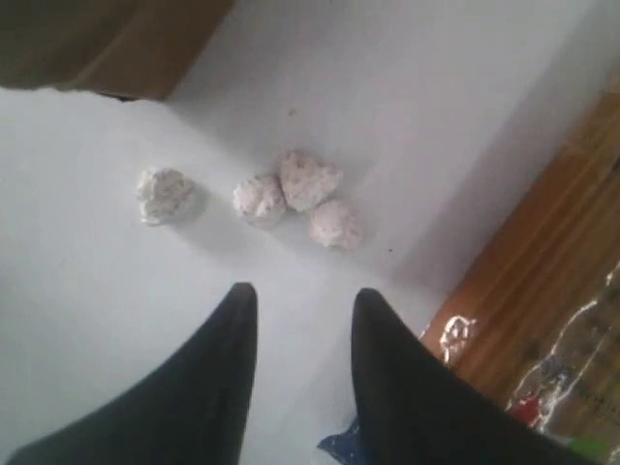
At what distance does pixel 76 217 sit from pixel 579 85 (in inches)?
6.84

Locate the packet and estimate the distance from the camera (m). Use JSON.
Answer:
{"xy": [542, 292], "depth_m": 0.145}

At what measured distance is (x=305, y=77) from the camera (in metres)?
0.16

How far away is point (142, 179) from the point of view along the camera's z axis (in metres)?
0.16

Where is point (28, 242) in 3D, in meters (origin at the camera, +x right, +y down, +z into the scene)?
(-0.092, 0.010, 0.159)

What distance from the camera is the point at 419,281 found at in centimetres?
16.4

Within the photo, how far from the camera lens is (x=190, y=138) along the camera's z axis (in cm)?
15.9

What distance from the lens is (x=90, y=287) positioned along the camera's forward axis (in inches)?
6.30

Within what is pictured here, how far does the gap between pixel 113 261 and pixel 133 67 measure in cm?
6.9

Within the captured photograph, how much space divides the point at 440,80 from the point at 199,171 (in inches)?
3.40

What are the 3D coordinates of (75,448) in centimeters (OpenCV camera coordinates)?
(-3.0, 3.0, 6.1)

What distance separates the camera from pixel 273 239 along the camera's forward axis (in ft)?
0.53

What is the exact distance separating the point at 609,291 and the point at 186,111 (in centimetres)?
14.1

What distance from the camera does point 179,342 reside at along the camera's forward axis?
0.16m

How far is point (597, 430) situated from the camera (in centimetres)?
14.4
